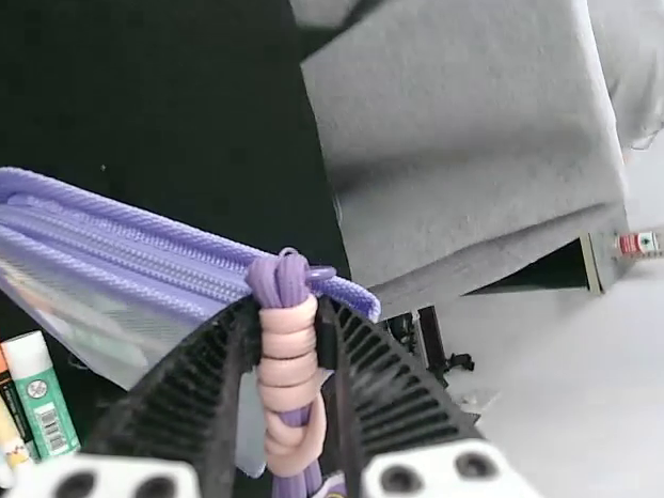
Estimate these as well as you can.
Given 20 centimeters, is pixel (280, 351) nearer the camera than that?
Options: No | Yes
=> Yes
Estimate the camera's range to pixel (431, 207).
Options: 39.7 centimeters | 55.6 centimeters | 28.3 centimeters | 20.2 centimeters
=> 55.6 centimeters
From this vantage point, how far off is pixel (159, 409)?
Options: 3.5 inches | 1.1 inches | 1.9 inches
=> 3.5 inches
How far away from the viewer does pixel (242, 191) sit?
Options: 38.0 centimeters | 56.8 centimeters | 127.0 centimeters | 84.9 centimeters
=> 38.0 centimeters
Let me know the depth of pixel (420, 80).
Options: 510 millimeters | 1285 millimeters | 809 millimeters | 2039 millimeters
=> 510 millimeters
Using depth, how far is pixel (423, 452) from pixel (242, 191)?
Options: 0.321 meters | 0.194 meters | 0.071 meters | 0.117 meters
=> 0.321 meters
